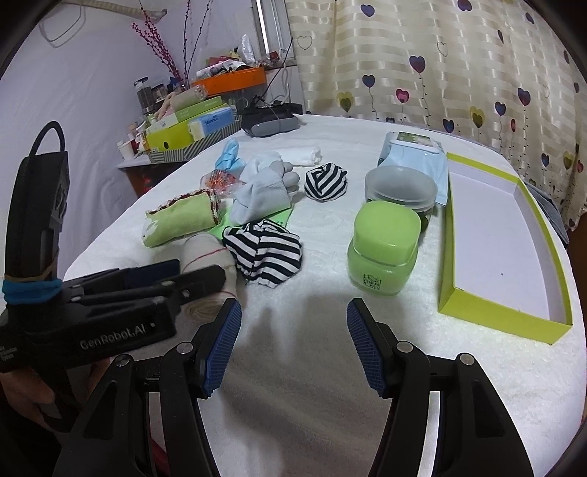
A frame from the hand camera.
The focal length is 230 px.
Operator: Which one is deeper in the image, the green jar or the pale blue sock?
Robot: Given the pale blue sock and the green jar, the farther one from the lens is the pale blue sock.
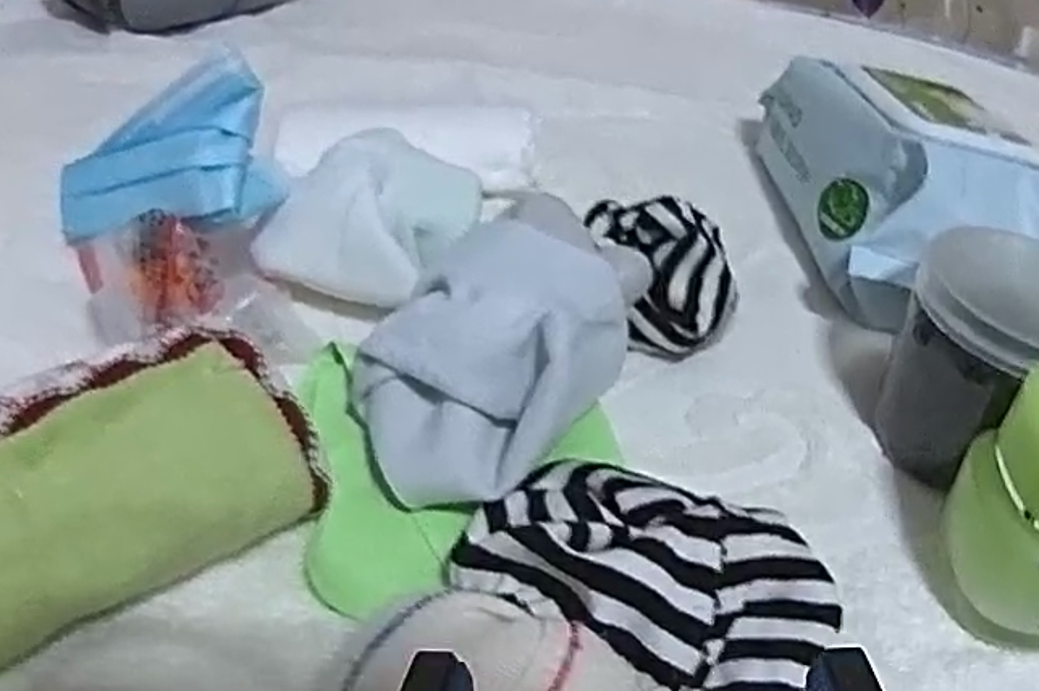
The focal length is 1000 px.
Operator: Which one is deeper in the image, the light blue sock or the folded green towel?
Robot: Given the folded green towel and the light blue sock, the farther one from the lens is the light blue sock.
